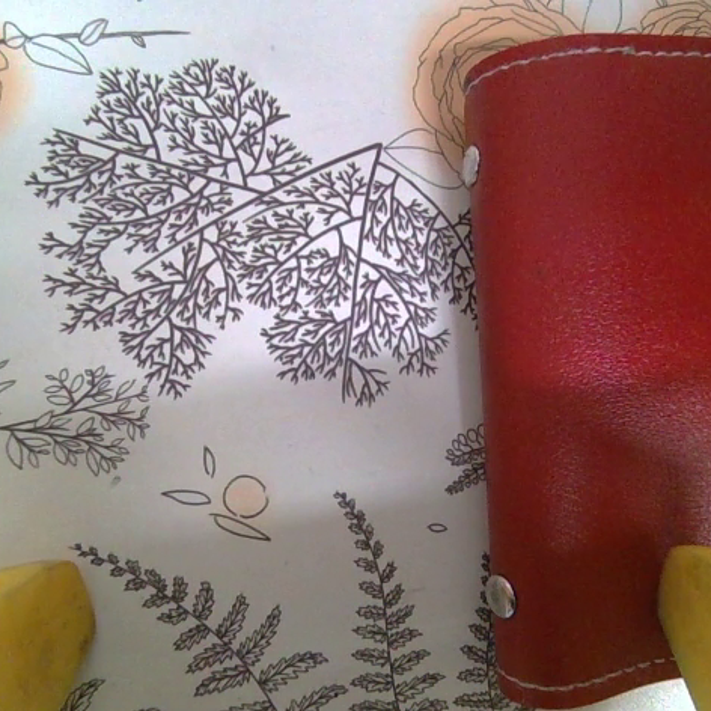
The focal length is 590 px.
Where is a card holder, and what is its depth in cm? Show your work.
Position in the image: (654, 347)
Edges: (649, 36), (649, 681)
Apparent size = 681 - 36 = 645 px
Real size: about 10.2 cm
Depth = focal length * real size / apparent size = 590 * 10.2 / 645 = 9.3 cm
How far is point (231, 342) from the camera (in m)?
0.102
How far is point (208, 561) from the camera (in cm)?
9.7
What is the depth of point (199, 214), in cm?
10.3
